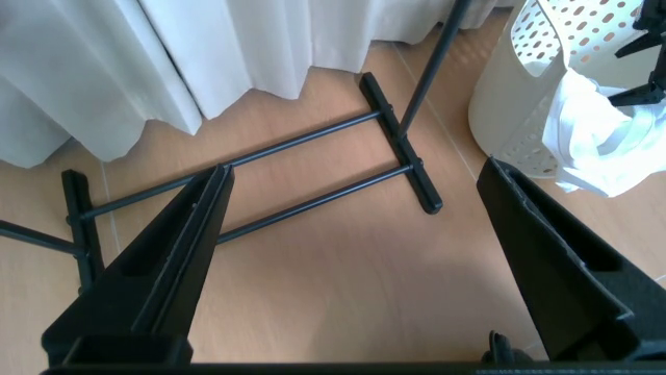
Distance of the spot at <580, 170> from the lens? 52.1 centimeters
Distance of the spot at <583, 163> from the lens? 50.3 centimeters
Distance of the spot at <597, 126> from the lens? 51.6 centimeters
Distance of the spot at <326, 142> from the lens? 84.4 centimeters
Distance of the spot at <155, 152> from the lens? 81.2 centimeters
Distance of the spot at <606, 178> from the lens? 51.4 centimeters
